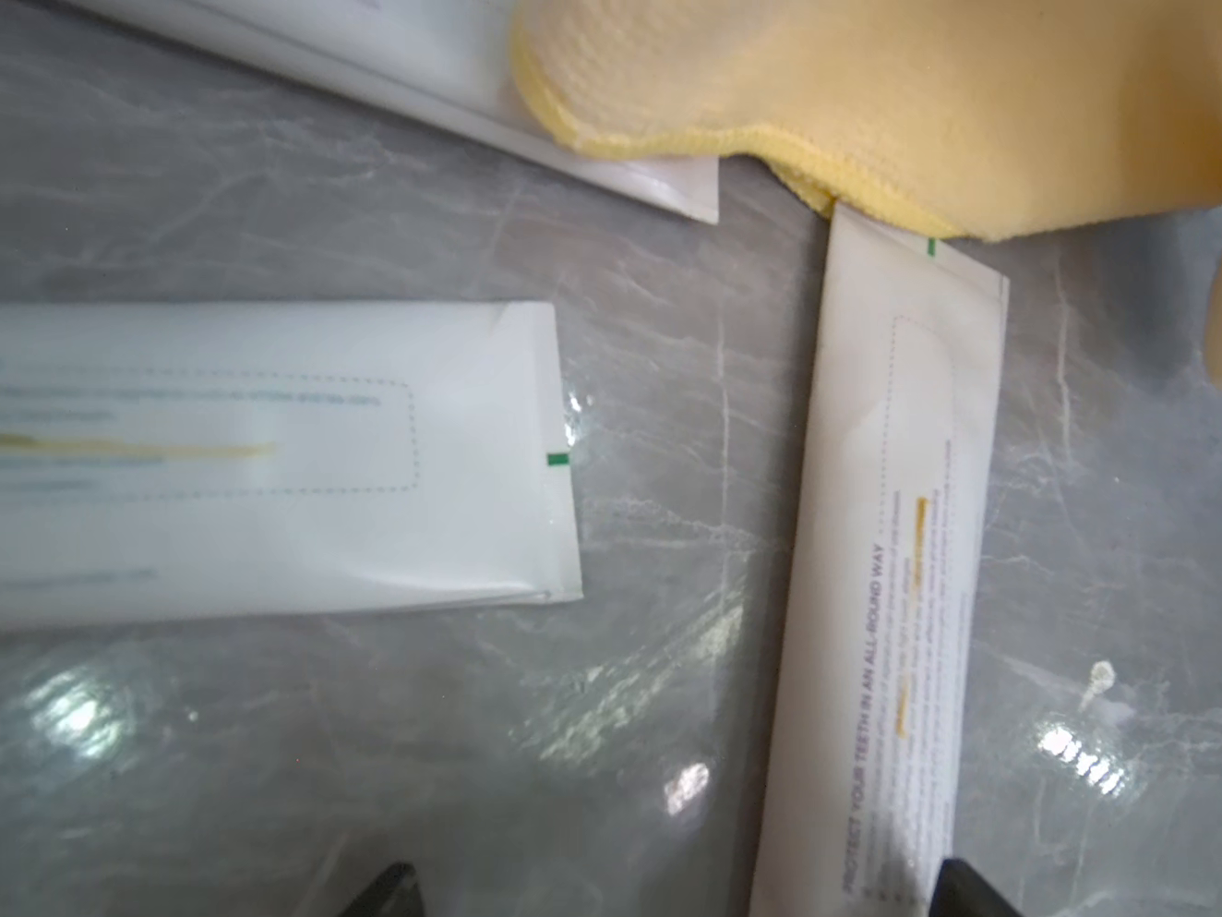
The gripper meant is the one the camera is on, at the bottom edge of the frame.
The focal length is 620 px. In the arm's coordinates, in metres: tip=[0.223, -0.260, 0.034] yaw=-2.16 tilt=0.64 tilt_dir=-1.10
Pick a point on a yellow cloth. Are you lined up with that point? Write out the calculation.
Yellow cloth: pixel (1061, 116)
Where the gripper would land if lowered straight down: (647, 847)
Gap right in the image ≈ 0.073 m
Gap up in the image ≈ 0.127 m
Image right, in the arm's axes = (cos(yaw), sin(yaw)) = (cos(-2.16), sin(-2.16)) = (-0.556, -0.831)
Image up, in the arm's axes = (-sin(yaw), cos(yaw)) = (0.831, -0.556)
Move = gap right × image right + gap up × image up = 0.073 × (-0.556, -0.831) + 0.127 × (0.831, -0.556) = (0.065, -0.131) m
Target = tip + move = (0.223, -0.260) + (0.065, -0.131) = (0.288, -0.391) m
Distance to move = √(0.065² + (-0.131)²) = 0.146 m
Lined up (within 0.02 m)? 0.146 ≥ 0.02, so no
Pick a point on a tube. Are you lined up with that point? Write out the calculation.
Tube: pixel (879, 624)
Where the gripper would land if lowered straight down: (647, 847)
Gap right in the image ≈ 0.039 m
Gap up in the image ≈ 0.038 m
Image right, in the arm's axes = (cos(yaw), sin(yaw)) = (cos(-2.16), sin(-2.16)) = (-0.556, -0.831)
Image up, in the arm's axes = (-sin(yaw), cos(yaw)) = (0.831, -0.556)
Move = gap right × image right + gap up × image up = 0.039 × (-0.556, -0.831) + 0.038 × (0.831, -0.556) = (0.010, -0.054) m
Target = tip + move = (0.223, -0.260) + (0.010, -0.054) = (0.233, -0.314) m
Distance to move = √(0.010² + (-0.054)²) = 0.055 m
Lined up (within 0.02 m)? 0.055 ≥ 0.02, so no
